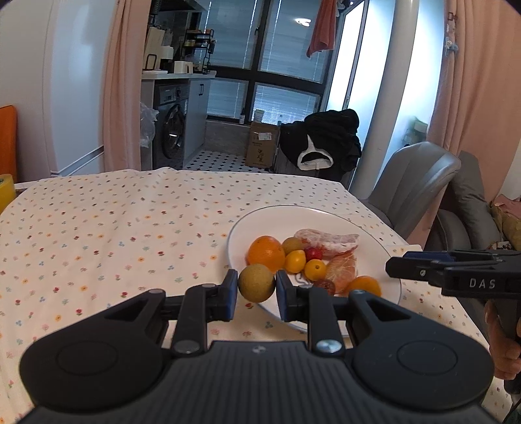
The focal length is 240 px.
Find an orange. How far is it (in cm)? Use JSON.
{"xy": [264, 250], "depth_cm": 25.0}
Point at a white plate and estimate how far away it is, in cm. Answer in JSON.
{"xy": [281, 221], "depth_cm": 32.5}
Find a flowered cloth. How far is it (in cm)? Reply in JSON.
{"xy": [84, 243], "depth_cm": 25.0}
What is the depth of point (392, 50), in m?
0.881
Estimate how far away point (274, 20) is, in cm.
199.0
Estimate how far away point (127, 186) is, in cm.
38.3
